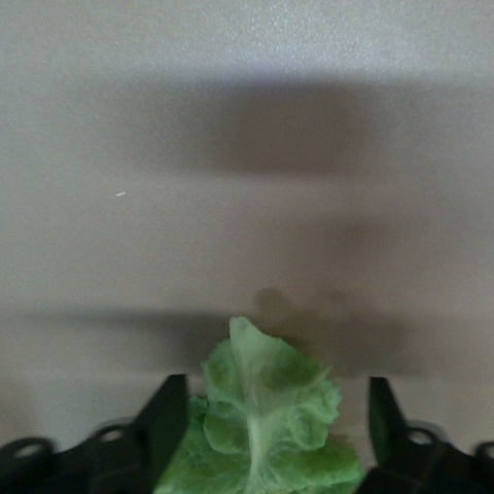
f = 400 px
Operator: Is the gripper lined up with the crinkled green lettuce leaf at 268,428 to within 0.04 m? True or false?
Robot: true
